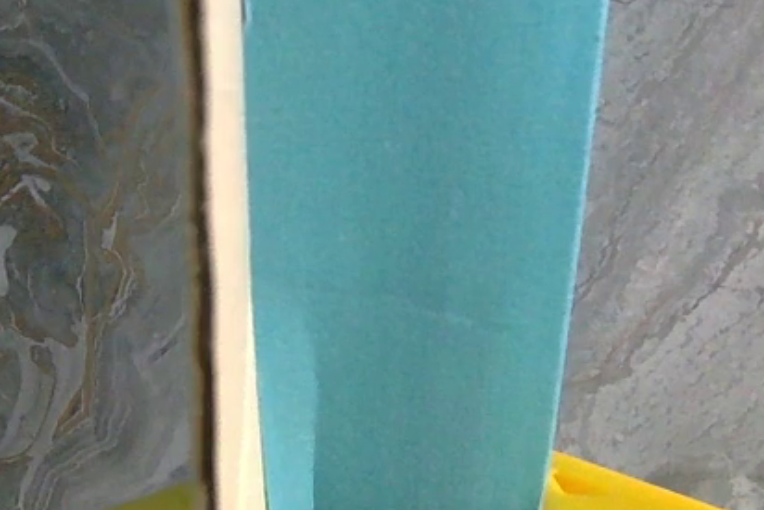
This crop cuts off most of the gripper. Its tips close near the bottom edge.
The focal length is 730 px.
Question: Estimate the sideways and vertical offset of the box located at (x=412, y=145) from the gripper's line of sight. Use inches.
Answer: 0.0 right, 2.0 up

